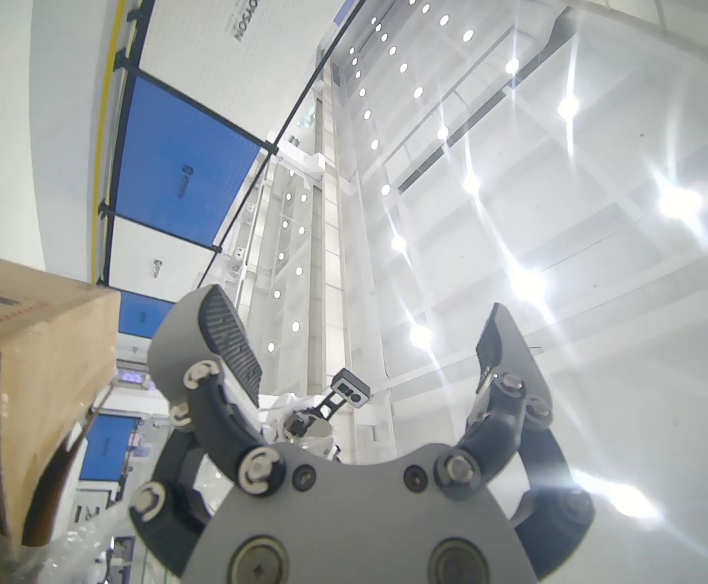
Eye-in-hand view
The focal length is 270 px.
range offset point (x=77, y=182) behind point (x=160, y=42) (meters) = 0.3
distance camera to point (x=187, y=125) (meters) = 2.0
depth to point (x=368, y=295) (meters) = 8.6
true distance point (x=77, y=182) to point (x=180, y=45) (meters) = 1.3
point (x=303, y=52) distance from lens (meters) = 1.7
range to point (x=138, y=233) (meters) = 2.8
point (x=180, y=45) distance to camera (meters) = 1.6
